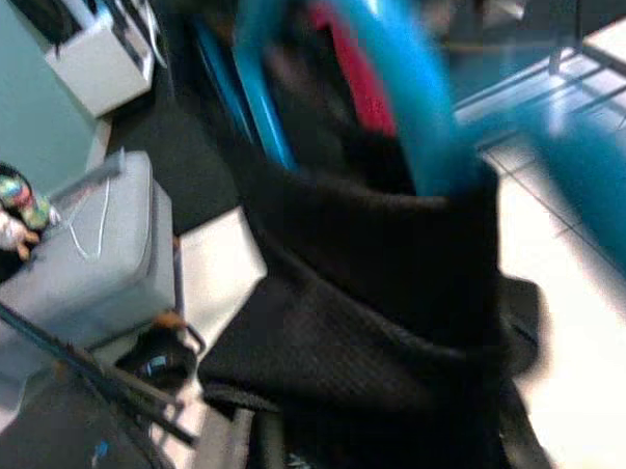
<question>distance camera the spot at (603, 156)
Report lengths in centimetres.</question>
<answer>Estimated at 7.1 centimetres.</answer>
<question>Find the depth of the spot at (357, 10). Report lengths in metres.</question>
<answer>0.080 metres or so.</answer>
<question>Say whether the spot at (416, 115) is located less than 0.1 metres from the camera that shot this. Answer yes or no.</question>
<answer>yes</answer>
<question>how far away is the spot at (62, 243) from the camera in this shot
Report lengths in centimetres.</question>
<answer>Maybe 101.1 centimetres.</answer>
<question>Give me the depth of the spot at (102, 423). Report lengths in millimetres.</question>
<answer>That's 637 millimetres.</answer>
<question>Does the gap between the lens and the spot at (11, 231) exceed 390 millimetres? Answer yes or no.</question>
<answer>yes</answer>
